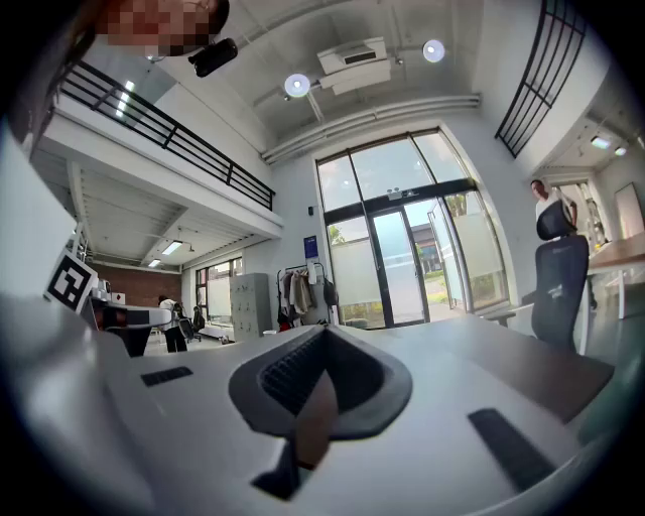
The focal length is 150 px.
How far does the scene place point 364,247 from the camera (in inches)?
118.00

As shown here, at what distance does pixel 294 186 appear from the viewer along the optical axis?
11.741 ft

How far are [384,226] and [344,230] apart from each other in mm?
845

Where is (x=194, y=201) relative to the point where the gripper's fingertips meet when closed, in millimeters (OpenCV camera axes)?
(-1809, -765, 1550)

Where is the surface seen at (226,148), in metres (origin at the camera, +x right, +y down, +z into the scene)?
(-2.115, -2.222, 2.529)

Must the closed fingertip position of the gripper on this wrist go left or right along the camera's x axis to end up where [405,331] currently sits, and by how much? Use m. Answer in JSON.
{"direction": "right", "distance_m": 0.423}

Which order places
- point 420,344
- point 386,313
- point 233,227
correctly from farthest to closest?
point 233,227 > point 386,313 > point 420,344

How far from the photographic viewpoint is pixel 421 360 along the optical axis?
380 mm

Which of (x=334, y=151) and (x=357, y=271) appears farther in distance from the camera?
(x=334, y=151)

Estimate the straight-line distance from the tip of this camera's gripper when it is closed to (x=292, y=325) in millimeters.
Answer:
2827

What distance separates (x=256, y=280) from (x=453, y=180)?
182.30 inches

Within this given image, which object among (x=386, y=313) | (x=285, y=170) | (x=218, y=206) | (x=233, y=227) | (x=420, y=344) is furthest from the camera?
(x=285, y=170)

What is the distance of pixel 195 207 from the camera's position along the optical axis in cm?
177.1

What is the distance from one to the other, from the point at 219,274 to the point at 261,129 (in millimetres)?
4888

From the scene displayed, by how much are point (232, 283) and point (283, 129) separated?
4.510 metres

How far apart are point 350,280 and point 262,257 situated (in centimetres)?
217.2

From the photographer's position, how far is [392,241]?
9.166 ft

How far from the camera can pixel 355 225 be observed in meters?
3.151

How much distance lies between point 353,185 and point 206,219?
128.31 inches

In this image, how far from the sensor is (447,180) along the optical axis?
242.7 cm

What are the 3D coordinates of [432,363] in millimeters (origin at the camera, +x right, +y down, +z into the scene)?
(328, 338, 343)

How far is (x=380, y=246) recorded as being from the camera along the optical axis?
286.5 cm

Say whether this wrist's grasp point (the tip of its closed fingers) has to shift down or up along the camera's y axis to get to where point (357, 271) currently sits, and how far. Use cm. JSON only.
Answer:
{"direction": "down", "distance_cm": 32.9}

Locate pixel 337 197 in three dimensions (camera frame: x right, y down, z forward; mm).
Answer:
(278, -1292, 3409)

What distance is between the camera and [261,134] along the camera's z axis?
3.436m

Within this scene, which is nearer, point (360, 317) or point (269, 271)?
point (360, 317)

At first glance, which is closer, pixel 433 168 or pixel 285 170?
pixel 433 168
